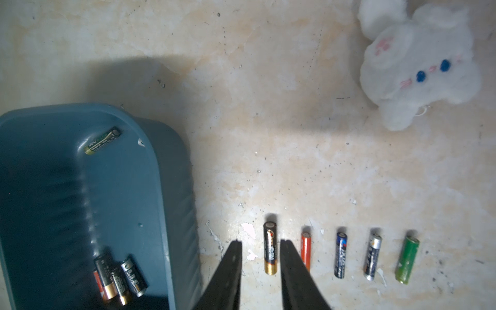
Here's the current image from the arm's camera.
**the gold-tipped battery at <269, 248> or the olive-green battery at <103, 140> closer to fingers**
The gold-tipped battery

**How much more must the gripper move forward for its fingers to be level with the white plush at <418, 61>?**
Approx. 74 mm

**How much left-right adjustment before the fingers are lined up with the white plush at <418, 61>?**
Right: 111 mm

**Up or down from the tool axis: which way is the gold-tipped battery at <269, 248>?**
Down

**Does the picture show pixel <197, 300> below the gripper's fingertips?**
Yes

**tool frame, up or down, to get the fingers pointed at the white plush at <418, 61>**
Up

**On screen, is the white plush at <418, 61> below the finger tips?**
No

